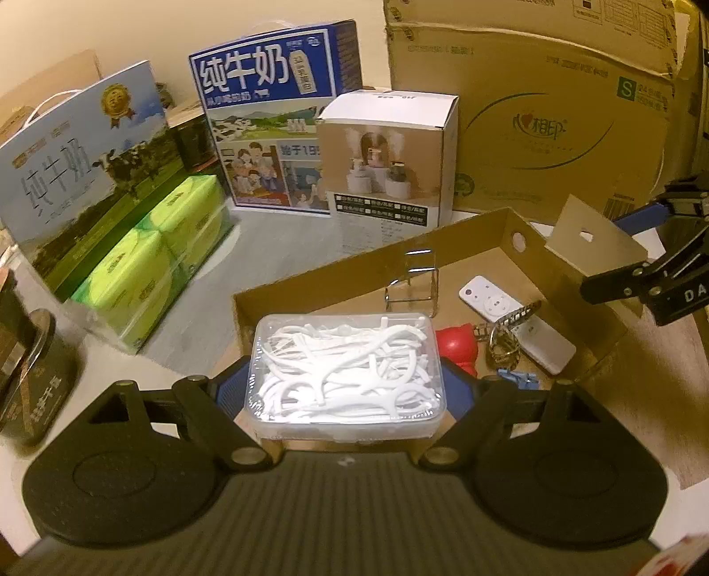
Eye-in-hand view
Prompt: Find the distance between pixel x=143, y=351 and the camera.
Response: 13.5 inches.

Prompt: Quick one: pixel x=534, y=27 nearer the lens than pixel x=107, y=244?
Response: Yes.

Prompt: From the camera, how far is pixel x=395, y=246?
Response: 13.1 inches.

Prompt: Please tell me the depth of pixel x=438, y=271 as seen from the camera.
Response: 14.9 inches.

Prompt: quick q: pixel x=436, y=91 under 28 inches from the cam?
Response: Yes.

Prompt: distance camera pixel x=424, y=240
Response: 13.4 inches.

